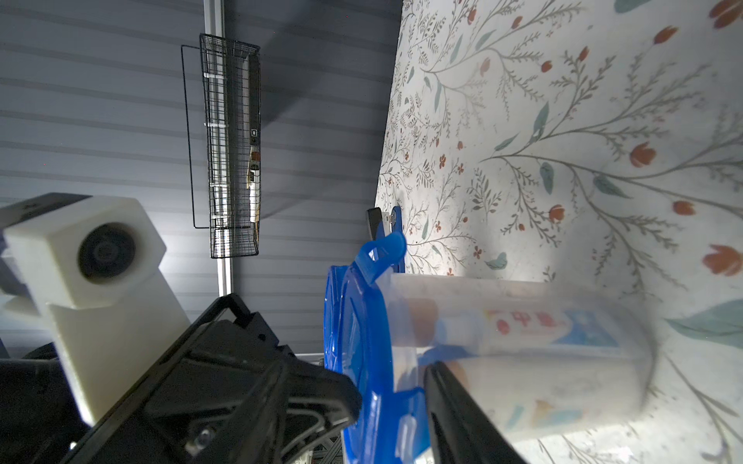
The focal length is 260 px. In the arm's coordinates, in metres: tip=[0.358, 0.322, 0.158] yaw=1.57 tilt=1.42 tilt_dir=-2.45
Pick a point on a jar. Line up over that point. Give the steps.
Jar: pixel (523, 361)
Spot straight below the gripper: (546, 373)
Error right in the image ≈ -0.002 m
Error up in the image ≈ 0.004 m
Image right, in the arm's axes = (cos(yaw), sin(yaw)) = (cos(1.57), sin(1.57)) = (0.001, 1.000)
Image up, in the arm's axes = (-sin(yaw), cos(yaw)) = (-1.000, 0.001)
Move = error right × image right + error up × image up = -0.002 × (0.001, 1.000) + 0.004 × (-1.000, 0.001) = (-0.004, -0.002) m
Goal = tip + move = (0.358, 0.322) + (-0.004, -0.002) = (0.354, 0.320) m
Length of the move = √((-0.004)² + (-0.002)²) = 0.004 m
Lined up to begin with (within 0.02 m)? 0.004 < 0.02, so yes
